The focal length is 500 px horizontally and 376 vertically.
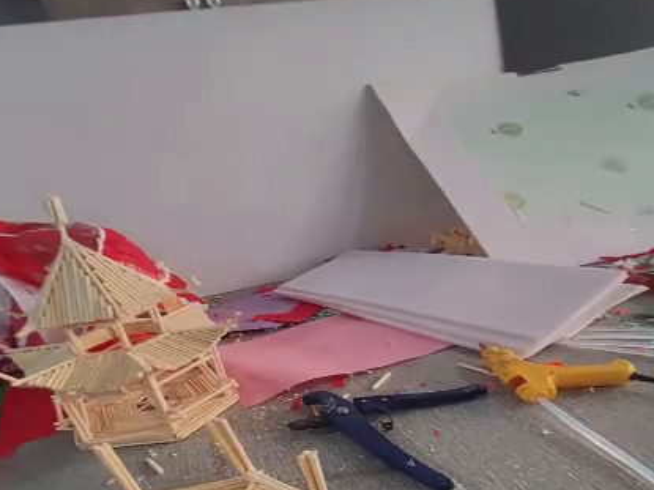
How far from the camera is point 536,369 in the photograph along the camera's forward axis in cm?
45.8

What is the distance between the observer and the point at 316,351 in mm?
608

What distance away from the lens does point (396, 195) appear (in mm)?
1101

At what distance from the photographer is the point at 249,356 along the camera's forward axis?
0.617m

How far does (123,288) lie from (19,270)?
0.258m

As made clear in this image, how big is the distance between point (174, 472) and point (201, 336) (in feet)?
0.555

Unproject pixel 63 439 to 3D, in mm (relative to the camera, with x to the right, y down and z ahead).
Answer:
(-279, 263, 456)

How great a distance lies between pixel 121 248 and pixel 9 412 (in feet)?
0.986

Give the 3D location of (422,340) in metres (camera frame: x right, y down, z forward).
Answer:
(0.119, 0.155, 0.604)

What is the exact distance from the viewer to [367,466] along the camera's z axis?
352 millimetres

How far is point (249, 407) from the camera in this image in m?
0.478

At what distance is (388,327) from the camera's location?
66.6 centimetres

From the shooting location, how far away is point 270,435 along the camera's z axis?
41.4 centimetres

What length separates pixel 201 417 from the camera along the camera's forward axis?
0.456m

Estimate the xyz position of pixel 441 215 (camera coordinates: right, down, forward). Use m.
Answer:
(0.232, -0.067, 1.099)
